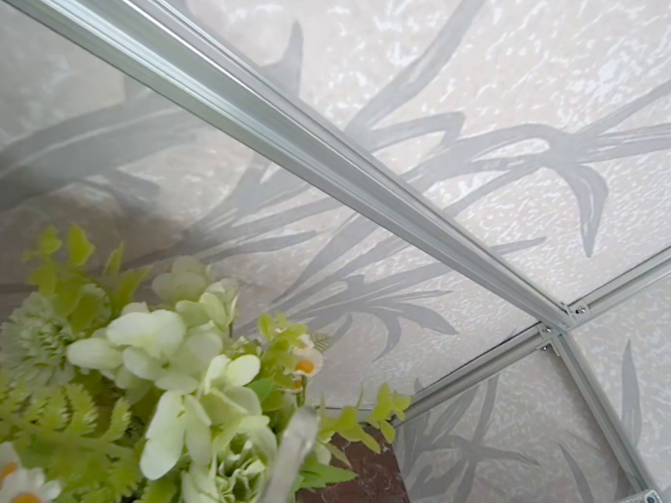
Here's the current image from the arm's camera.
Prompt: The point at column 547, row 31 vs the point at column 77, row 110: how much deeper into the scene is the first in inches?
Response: I'd say 1.8 inches.

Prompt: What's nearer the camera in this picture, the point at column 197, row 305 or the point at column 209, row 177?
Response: The point at column 197, row 305 is closer to the camera.

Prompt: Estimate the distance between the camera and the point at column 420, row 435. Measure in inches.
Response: About 36.0 inches from the camera.

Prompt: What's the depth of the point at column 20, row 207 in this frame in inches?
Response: Depth: 12.3 inches.

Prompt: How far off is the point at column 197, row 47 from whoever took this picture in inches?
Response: The camera is 9.4 inches from the point at column 197, row 47.

